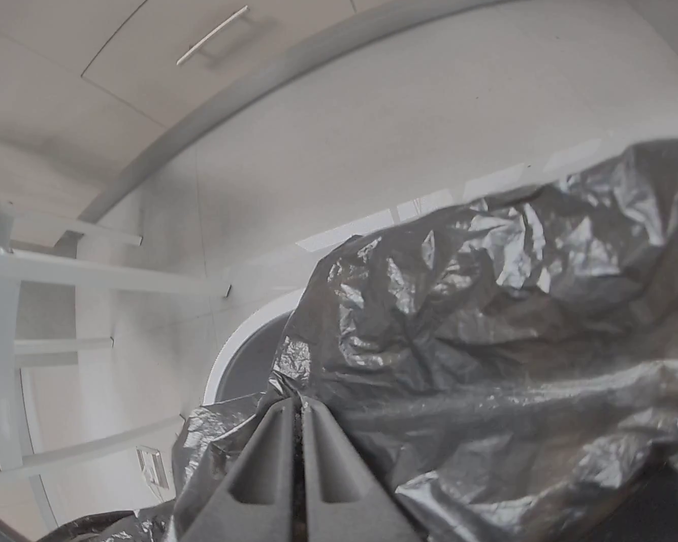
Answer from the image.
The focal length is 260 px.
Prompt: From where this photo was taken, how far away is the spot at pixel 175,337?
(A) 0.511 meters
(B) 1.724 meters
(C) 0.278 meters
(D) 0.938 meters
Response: (A)

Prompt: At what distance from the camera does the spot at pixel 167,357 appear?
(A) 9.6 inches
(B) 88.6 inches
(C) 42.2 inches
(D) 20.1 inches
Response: (D)

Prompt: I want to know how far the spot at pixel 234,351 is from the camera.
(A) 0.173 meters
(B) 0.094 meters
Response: (A)

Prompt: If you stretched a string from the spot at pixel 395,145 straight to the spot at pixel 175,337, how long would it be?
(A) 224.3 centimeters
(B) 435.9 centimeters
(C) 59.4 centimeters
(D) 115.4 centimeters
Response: (C)

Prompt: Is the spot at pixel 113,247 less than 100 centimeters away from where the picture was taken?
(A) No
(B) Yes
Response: (B)

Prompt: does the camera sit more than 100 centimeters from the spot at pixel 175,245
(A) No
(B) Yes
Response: (A)

